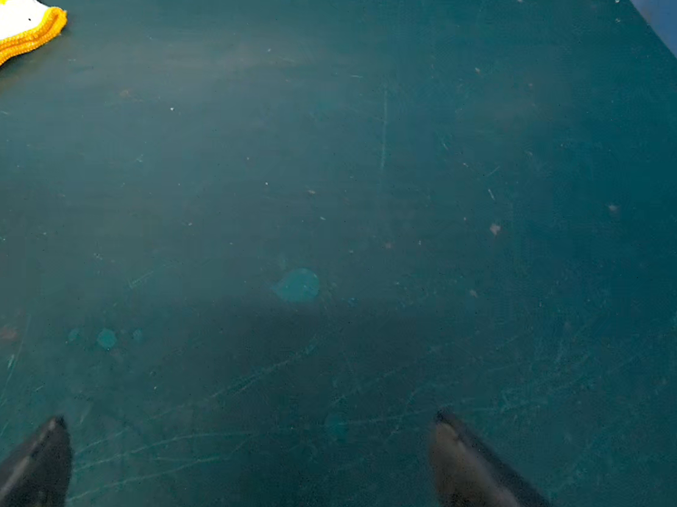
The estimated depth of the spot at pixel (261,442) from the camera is 157 mm.
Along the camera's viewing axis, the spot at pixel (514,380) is 188 mm out.
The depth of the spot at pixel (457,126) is 258 mm.
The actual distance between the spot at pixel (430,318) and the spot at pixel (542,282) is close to 55 mm.
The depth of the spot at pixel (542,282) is 213 mm.
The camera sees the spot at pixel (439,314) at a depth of 197 mm.
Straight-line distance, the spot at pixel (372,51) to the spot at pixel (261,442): 240 mm.
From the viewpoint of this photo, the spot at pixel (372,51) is 286 mm away.
